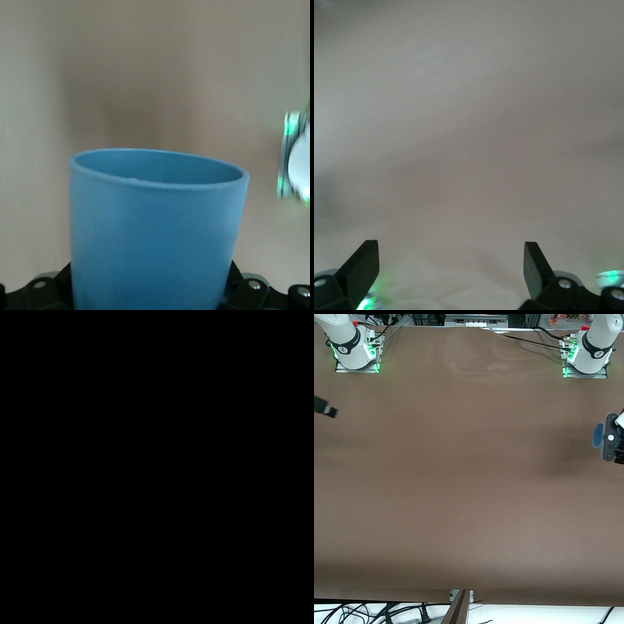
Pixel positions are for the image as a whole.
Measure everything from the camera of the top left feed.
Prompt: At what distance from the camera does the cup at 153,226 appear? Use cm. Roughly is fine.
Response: 9 centimeters

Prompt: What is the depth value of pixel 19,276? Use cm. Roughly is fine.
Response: 39 centimeters

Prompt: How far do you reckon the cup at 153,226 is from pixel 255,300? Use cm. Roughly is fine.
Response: 5 centimeters

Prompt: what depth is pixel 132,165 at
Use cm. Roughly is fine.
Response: 15 centimeters

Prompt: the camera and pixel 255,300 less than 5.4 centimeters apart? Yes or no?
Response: No

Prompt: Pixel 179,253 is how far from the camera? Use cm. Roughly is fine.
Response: 9 centimeters

